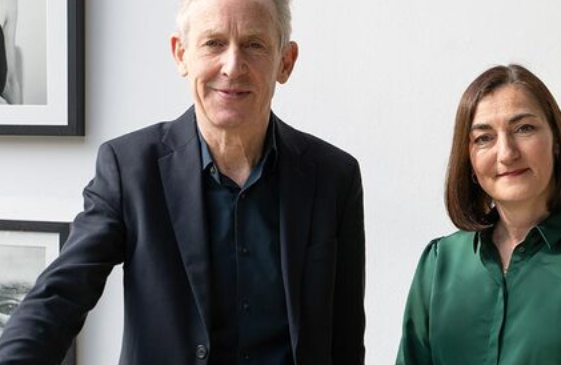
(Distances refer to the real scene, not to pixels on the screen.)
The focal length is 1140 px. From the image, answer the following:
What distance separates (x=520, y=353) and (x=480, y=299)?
13cm

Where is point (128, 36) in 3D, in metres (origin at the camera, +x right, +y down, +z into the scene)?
(-0.50, -0.48, 3.83)

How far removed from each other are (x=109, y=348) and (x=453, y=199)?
6.76 ft

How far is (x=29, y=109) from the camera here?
3894 mm

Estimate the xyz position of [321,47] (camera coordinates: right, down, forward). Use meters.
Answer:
(0.13, -0.43, 3.64)

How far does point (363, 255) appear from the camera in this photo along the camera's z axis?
6.59 ft

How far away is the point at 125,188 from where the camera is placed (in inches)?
73.1

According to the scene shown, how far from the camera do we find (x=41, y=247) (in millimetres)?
3916

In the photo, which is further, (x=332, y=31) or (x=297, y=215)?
(x=332, y=31)

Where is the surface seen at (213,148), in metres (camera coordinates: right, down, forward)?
(-0.11, -0.06, 1.88)

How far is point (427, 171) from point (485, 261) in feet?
5.19

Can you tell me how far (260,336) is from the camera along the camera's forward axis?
5.92 feet

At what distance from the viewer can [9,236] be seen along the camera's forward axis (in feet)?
12.9

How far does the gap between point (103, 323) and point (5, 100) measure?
2.73 ft

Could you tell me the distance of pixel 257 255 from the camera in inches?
72.3

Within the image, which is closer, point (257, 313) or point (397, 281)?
point (257, 313)

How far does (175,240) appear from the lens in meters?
1.84

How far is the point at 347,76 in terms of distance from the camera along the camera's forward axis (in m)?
3.63

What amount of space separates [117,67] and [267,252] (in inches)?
83.8

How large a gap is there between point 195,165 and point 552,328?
657 millimetres

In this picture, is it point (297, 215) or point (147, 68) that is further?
point (147, 68)
